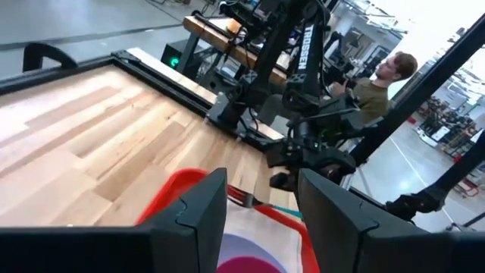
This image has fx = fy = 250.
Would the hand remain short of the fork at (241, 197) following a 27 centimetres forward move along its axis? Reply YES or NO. YES
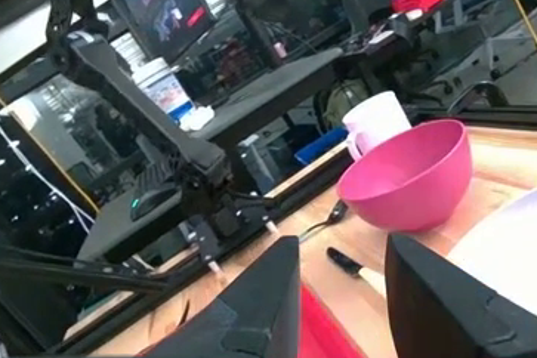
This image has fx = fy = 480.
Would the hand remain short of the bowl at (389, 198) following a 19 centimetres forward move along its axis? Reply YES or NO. YES
